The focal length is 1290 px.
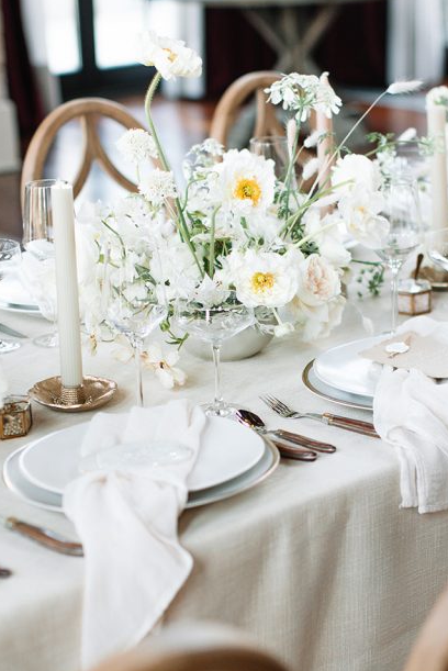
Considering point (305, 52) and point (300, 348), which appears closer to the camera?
point (300, 348)

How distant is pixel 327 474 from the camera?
4.51 feet

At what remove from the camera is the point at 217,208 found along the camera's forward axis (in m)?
1.67

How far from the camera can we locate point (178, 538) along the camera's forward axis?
49.0 inches

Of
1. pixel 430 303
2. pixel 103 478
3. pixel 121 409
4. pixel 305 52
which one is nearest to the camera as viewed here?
pixel 103 478

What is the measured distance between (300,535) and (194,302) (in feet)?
1.30

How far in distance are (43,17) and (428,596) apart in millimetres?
6033

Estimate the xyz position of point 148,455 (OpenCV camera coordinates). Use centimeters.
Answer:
(-8, 13, 137)

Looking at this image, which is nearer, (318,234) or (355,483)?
(355,483)

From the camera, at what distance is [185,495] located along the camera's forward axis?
4.18 feet

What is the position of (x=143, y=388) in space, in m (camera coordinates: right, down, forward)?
(-0.11, 0.07, 1.69)

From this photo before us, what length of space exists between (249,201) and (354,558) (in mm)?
502

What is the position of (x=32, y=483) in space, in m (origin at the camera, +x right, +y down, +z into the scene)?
(-0.20, 0.16, 1.35)

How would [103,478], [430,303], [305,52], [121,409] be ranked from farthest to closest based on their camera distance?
1. [305,52]
2. [430,303]
3. [121,409]
4. [103,478]

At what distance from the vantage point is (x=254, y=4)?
6.02 meters

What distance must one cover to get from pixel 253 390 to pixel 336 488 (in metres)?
0.34

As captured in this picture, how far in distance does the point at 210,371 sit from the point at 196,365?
0.12 feet

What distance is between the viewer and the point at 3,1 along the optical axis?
694cm

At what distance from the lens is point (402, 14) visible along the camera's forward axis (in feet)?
26.2

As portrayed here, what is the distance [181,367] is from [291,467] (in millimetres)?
394

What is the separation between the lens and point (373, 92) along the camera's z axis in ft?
25.9

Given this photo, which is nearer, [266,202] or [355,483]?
[355,483]

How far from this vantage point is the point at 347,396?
5.18ft
